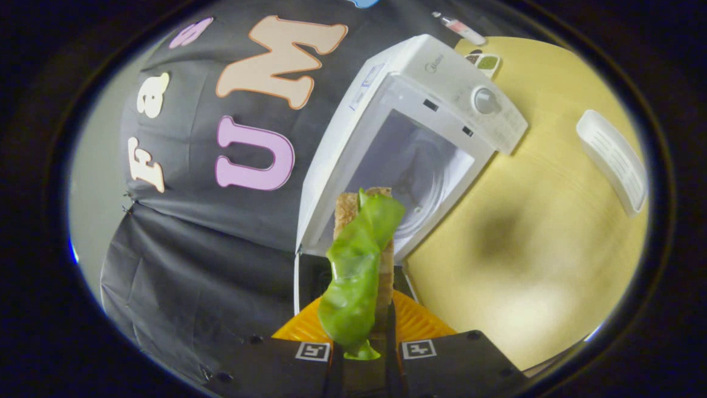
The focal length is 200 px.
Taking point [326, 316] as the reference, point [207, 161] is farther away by 46.4cm.
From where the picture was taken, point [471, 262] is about 27.7cm away.
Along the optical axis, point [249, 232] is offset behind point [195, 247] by 19.9cm.
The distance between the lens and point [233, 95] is 42.4cm.
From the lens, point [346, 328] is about 7.4cm away.
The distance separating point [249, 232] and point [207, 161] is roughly 41.4cm.
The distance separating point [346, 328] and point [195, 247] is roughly 85.7cm.
